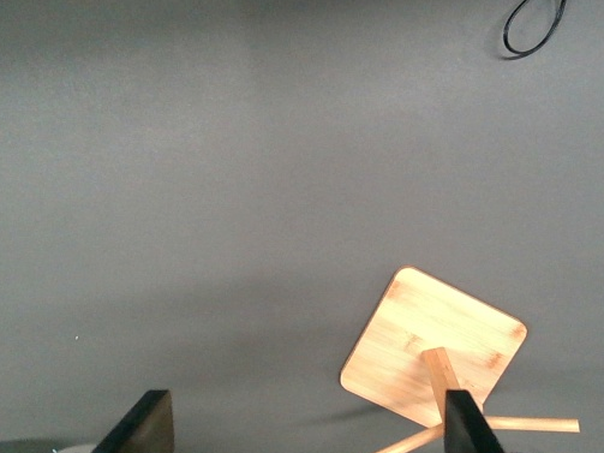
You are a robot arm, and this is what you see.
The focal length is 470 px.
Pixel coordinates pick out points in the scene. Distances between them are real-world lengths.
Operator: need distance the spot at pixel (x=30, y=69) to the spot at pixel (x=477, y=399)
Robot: ~60.5 centimetres
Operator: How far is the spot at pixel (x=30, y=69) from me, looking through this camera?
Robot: Estimated at 50.6 centimetres.
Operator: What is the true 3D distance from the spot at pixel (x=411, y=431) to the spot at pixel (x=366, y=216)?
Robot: Looks like 26.6 centimetres.
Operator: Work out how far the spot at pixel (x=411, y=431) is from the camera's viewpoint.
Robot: Its depth is about 54.0 centimetres.
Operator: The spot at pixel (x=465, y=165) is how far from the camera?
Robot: Roughly 47.8 centimetres from the viewpoint.
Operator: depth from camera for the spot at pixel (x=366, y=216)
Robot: Looks like 49.8 centimetres.
